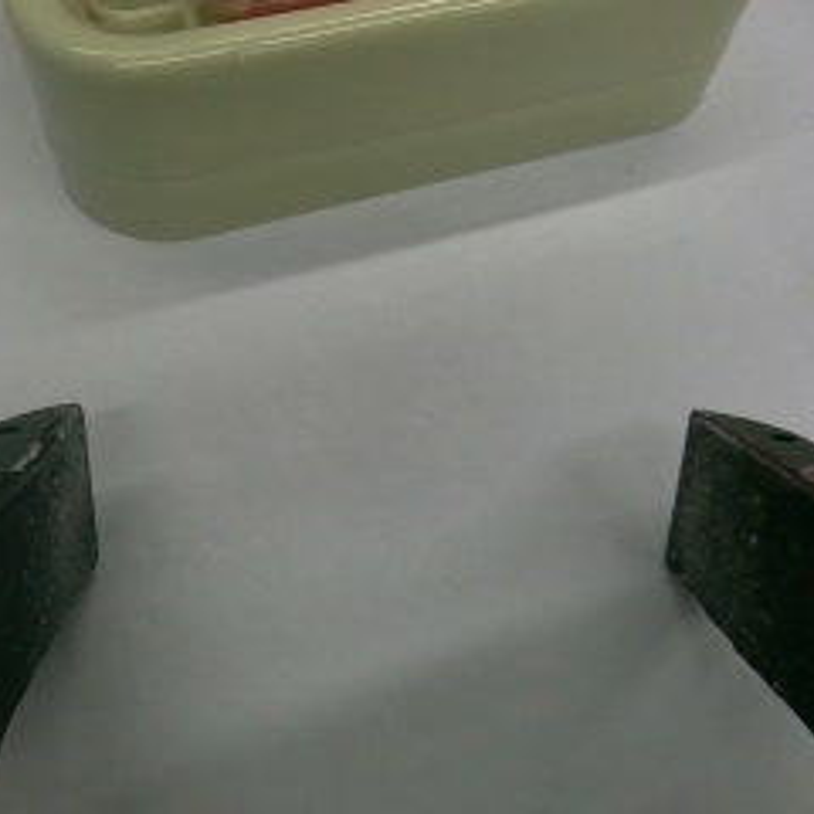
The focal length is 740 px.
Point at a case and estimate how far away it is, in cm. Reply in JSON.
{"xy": [374, 103], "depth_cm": 10.9}
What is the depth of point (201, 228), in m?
0.121
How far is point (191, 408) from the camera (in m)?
0.110
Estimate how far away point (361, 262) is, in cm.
12.2
